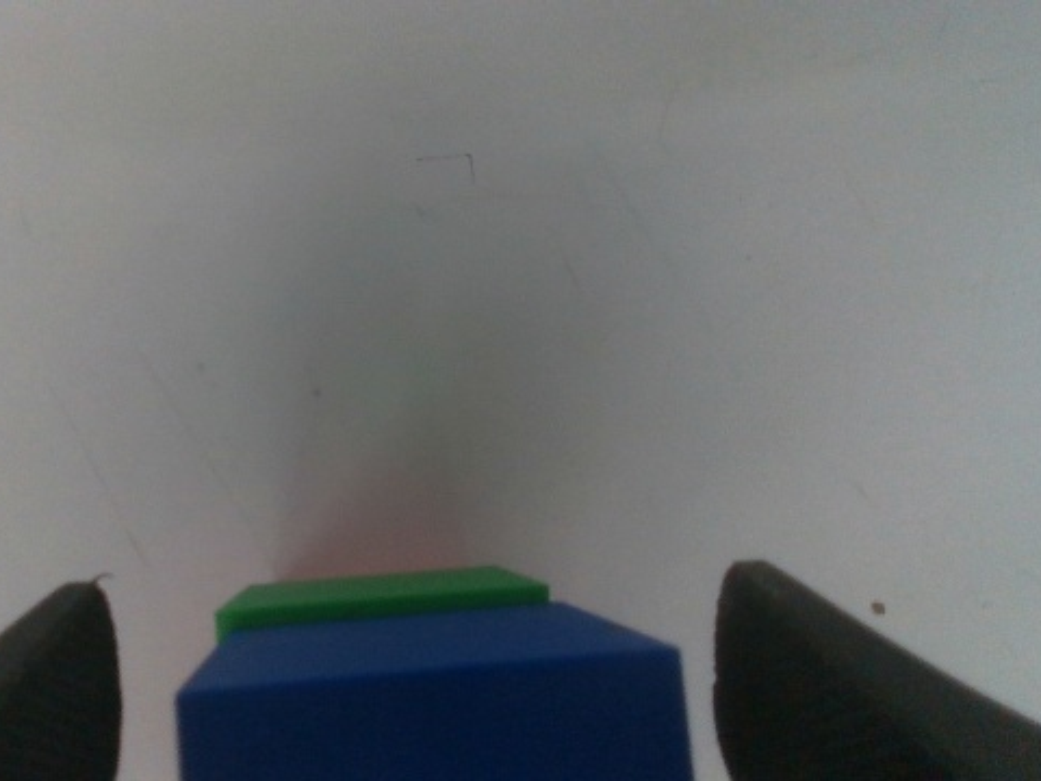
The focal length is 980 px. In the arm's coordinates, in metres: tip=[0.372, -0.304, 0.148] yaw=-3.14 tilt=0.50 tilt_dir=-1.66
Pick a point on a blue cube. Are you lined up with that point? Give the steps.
Blue cube: pixel (432, 699)
Where the gripper would land: (395, 576)
Error right in the image ≈ 0.001 m
Error up in the image ≈ -0.011 m
Image right, in the arm's axes = (cos(yaw), sin(yaw)) = (cos(-3.14), sin(-3.14)) = (-1.000, -0.002)
Image up, in the arm's axes = (-sin(yaw), cos(yaw)) = (0.002, -1.000)
Move = error right × image right + error up × image up = 0.001 × (-1.000, -0.002) + (-0.011) × (0.002, -1.000) = (-0.001, 0.011) m
Goal = tip + move = (0.372, -0.304) + (-0.001, 0.011) = (0.371, -0.293) m
Length of the move = √((-0.001)² + 0.011²) = 0.011 m
Lined up (within 0.02 m)? 0.011 < 0.02, so yes
